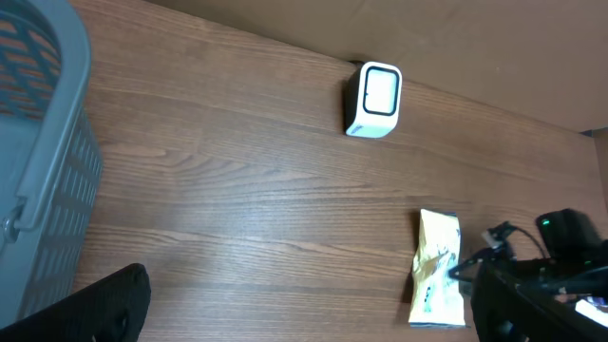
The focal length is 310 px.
Q1. Which ways, and how much each, should the gripper shift so its fingertips land on the basket seen at <49, 147> in metres? Answer in JSON. Positive means right and up and forward.
A1. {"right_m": -0.162, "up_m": 0.001, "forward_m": 0.110}

